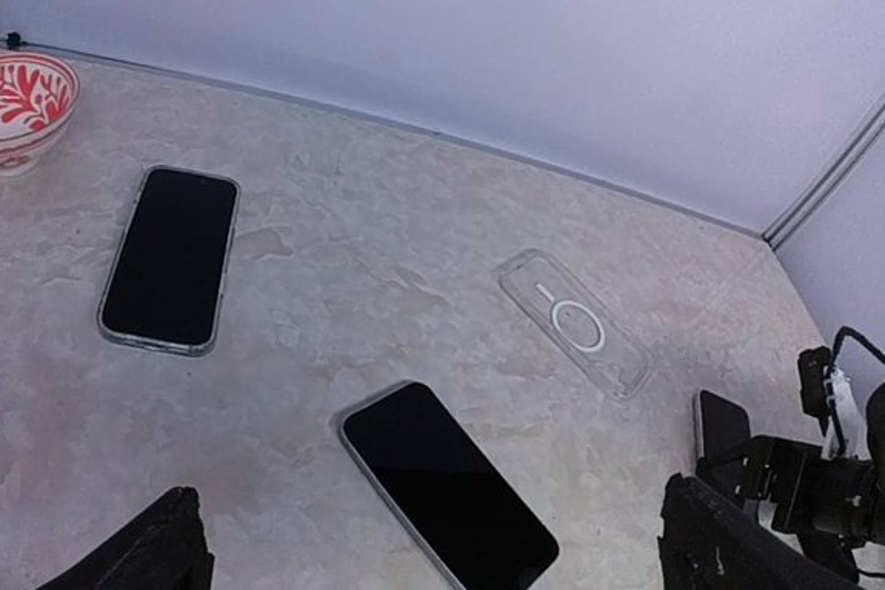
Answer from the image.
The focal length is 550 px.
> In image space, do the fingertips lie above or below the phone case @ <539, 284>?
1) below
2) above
1
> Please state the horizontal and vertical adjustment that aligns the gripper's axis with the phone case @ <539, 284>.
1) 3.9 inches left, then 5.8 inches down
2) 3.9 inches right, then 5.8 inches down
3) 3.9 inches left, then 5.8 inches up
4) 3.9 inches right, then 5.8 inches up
2
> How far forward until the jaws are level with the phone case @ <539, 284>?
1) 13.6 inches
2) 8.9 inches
1
